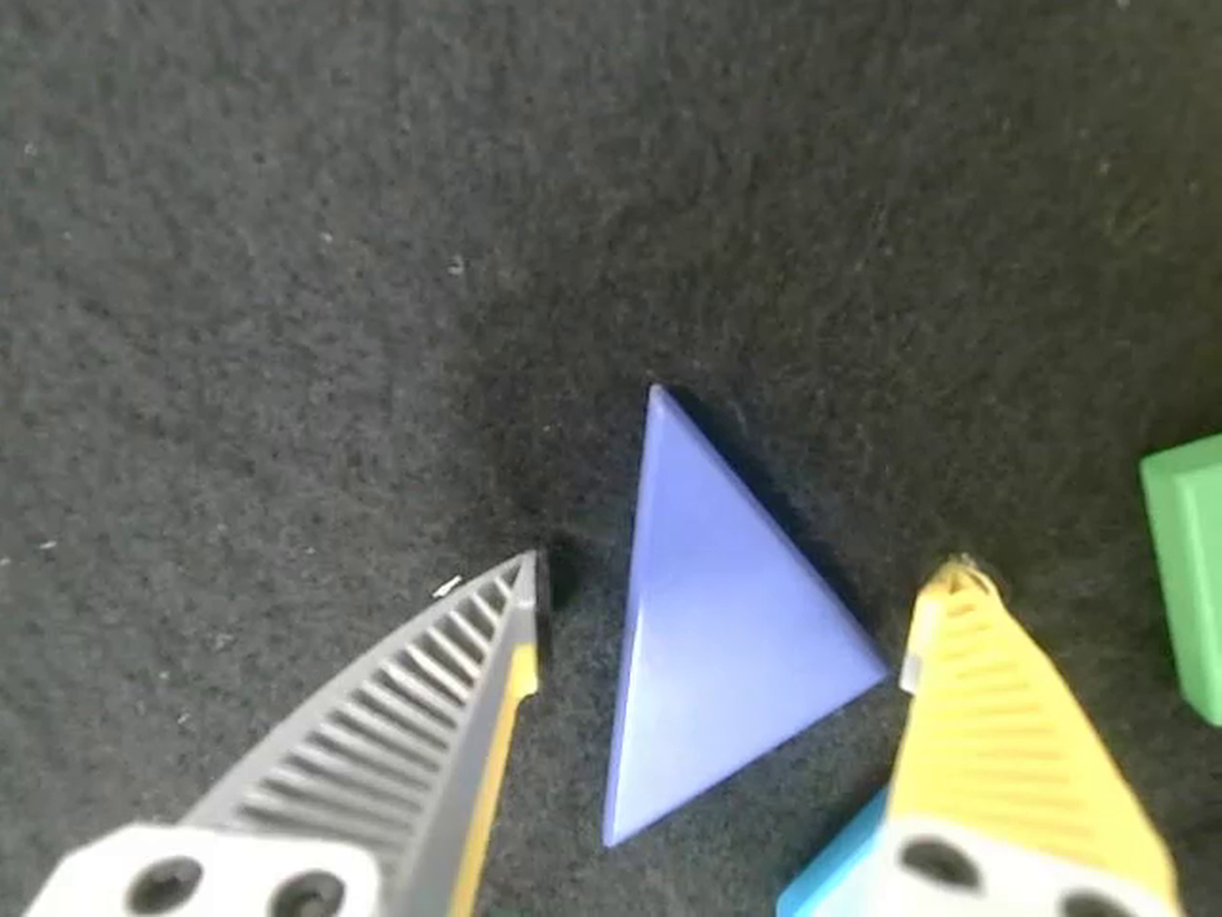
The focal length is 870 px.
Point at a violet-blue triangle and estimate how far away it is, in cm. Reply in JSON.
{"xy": [716, 619], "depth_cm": 11.5}
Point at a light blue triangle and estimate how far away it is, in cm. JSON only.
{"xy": [841, 881], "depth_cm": 12.3}
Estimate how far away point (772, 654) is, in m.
0.117
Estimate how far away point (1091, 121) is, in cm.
9.8
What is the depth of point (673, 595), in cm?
11.4
